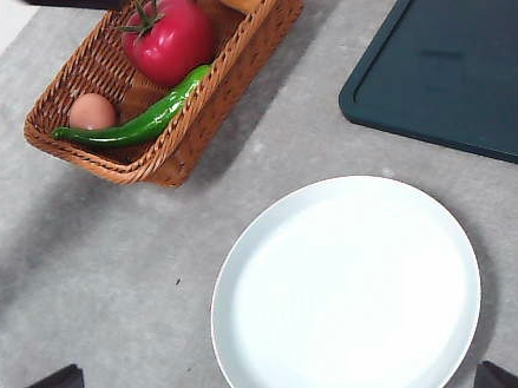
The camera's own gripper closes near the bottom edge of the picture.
gripper to the green pepper: go left or go right?
(A) left
(B) right
(A) left
Align with the tomato at (168, 35): left or right?
(A) right
(B) left
(B) left
To aim straight at the green pepper, how far up or down in the gripper frame should the gripper travel?
0.7 cm up
How far in front of the tool tip does the green pepper sit along the tool axis, ignoring sideways offset?
(A) 9.8 cm
(B) 4.9 cm
(C) 19.7 cm
(D) 39.6 cm
(D) 39.6 cm
How far in front of the tool tip does the tomato at (168, 35) sit along the tool axis, ignoring sideways offset?
(A) 63.9 cm
(B) 42.5 cm
(B) 42.5 cm
